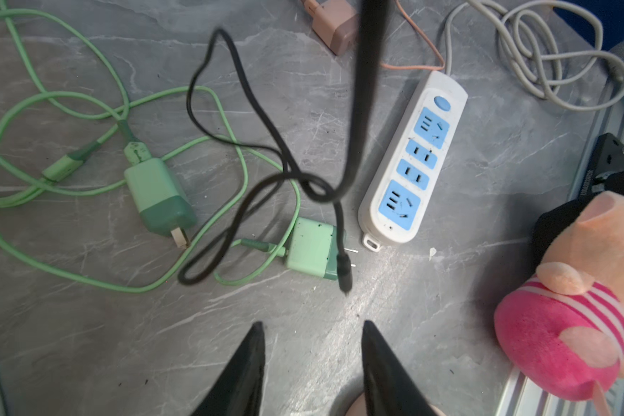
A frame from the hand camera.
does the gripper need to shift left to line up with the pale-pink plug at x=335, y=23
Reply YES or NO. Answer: NO
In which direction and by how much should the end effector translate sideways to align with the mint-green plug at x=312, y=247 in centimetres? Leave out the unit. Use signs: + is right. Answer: -0.3
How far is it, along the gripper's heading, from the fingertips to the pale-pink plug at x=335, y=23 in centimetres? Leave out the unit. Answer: 24.3
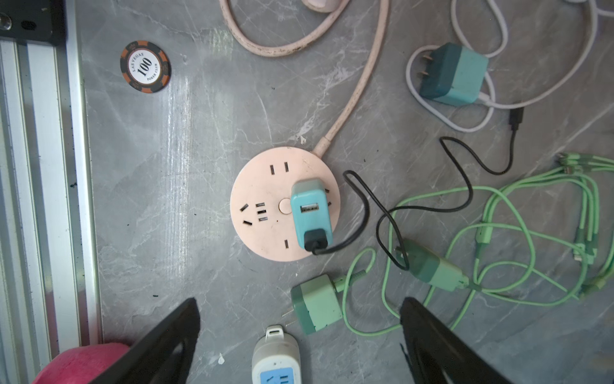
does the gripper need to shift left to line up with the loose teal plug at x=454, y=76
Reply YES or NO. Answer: NO
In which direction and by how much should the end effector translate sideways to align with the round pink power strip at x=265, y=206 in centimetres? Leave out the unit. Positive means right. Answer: -3.2
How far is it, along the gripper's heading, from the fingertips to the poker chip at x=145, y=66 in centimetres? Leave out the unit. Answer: 14.9
